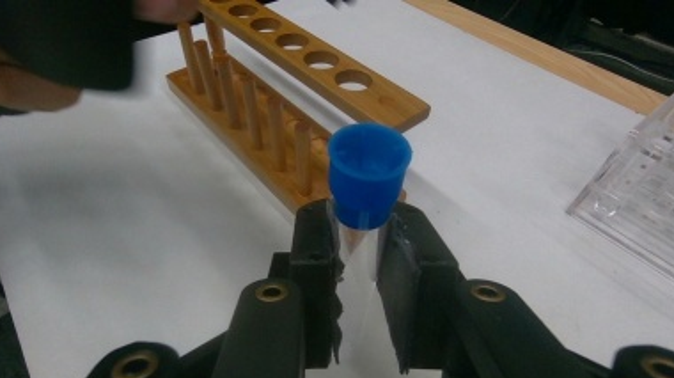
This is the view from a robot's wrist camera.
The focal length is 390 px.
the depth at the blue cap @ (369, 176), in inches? ~2.5 inches
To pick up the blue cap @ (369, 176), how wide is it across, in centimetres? ~1.3 centimetres
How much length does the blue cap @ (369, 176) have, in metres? ~0.020 metres
